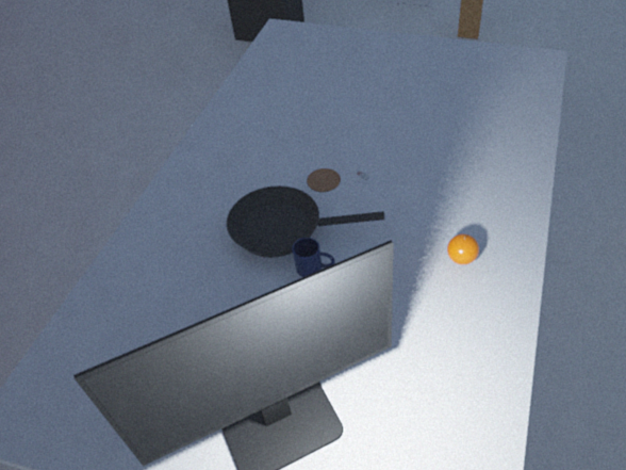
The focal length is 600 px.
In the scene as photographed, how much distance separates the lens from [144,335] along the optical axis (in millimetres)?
1397

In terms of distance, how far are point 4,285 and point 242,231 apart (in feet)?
4.23

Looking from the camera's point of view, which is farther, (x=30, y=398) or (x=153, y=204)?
(x=153, y=204)

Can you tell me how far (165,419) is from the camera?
3.318 feet

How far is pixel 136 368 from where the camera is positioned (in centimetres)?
89.1

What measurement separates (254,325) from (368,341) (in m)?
0.28

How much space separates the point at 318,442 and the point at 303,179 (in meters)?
0.78

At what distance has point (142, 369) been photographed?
0.90 meters

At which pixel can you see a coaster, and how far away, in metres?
(323,180), 1.692 metres

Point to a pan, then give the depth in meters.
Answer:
(280, 220), 1.602 meters

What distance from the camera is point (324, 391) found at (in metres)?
1.25

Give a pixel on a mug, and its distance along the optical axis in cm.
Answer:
(308,250), 148.8 cm

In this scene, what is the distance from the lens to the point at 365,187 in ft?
5.46

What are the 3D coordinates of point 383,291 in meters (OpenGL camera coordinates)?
(0.124, -0.099, -1.047)

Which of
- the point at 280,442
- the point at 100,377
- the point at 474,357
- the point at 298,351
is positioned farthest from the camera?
the point at 474,357

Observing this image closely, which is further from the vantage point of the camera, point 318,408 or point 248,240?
point 248,240

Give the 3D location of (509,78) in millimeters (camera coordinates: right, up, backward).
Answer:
(645, 513, -1955)

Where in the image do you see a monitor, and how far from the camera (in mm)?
[252,370], 1029 mm

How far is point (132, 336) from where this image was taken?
4.588ft

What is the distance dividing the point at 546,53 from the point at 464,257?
102.0cm

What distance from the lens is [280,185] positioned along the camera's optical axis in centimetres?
163.1
